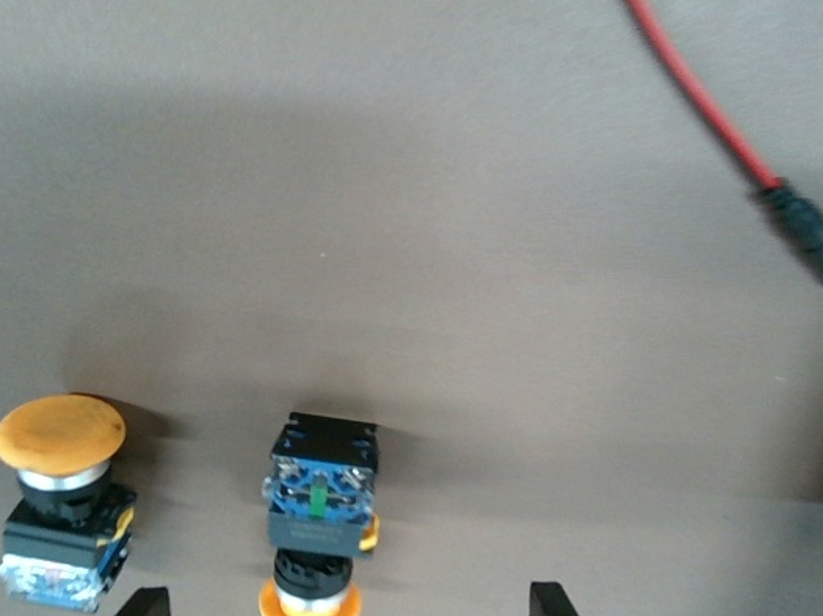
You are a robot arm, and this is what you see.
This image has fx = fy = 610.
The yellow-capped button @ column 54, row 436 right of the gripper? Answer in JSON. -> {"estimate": false}
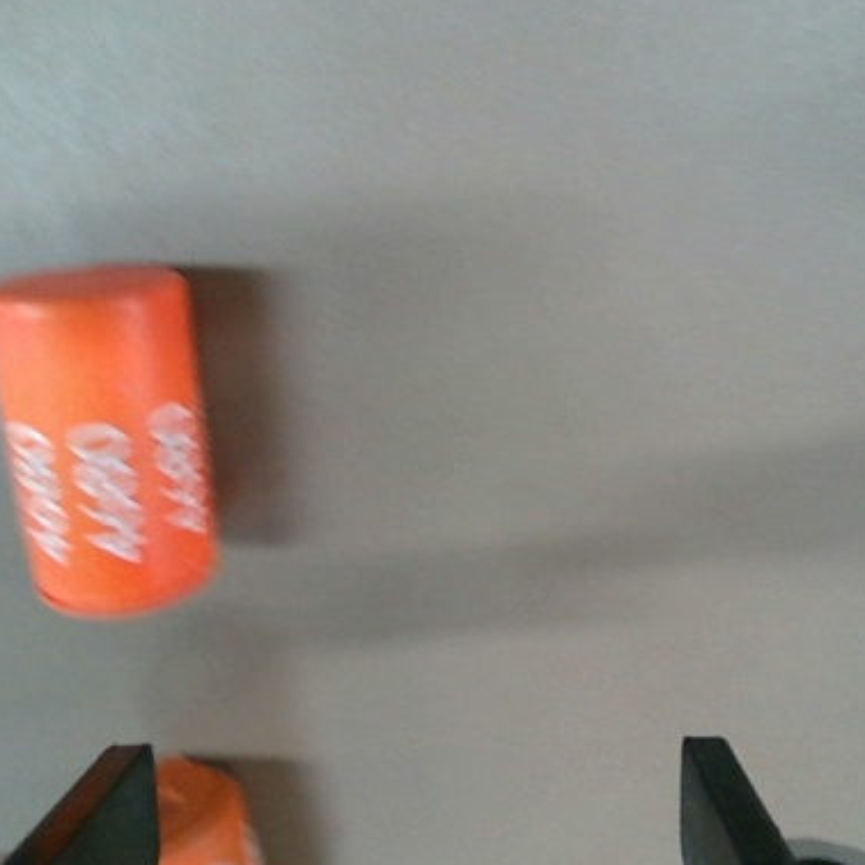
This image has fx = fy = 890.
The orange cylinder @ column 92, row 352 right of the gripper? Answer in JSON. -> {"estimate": false}
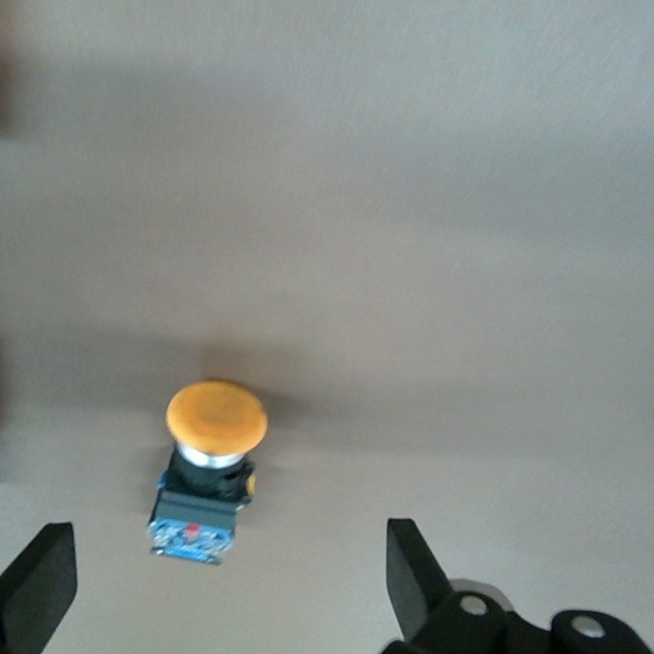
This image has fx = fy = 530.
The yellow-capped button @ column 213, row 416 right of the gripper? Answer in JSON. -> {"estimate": false}
